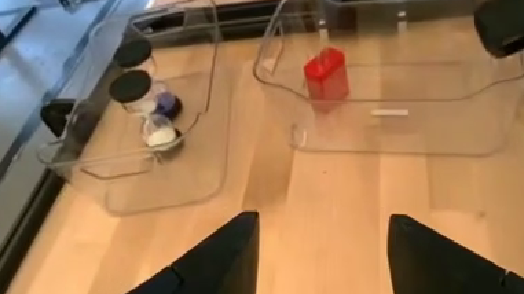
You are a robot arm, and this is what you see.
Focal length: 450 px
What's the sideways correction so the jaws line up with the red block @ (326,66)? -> 4 cm right.
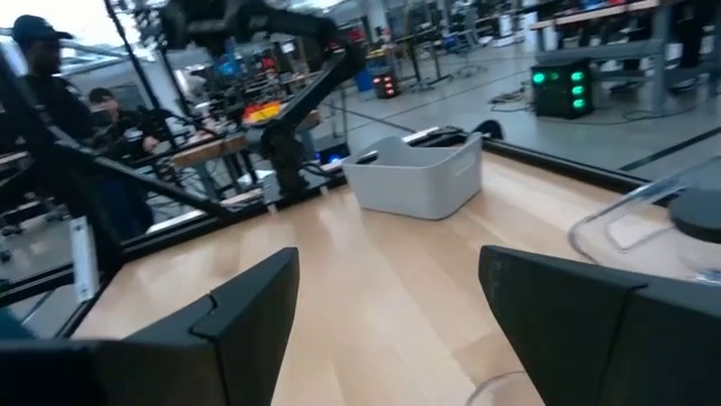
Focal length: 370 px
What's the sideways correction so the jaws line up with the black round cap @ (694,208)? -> 19 cm right.
